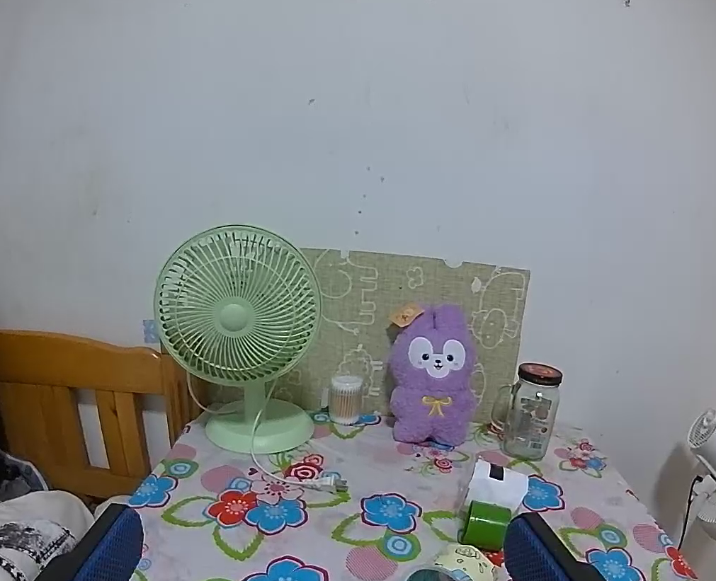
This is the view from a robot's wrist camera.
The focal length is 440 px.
### Find the distance between point x=574, y=202 and the camera. Measure in inches. Answer in JSON.
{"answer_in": 27.7}

### Is point x=631, y=415 out past 40 inches from the camera? Answer in JSON.
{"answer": false}

### What distance separates point x=599, y=88 from point x=80, y=98? Measure in inches. Answer in JSON.
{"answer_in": 38.3}

### Say which is more distant from the camera: point x=598, y=57 or point x=197, y=458. Answer in JSON.
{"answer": "point x=598, y=57"}

### How far off is point x=80, y=98 from whoever took this picture? Measure in inches. Answer in JSON.
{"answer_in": 26.4}

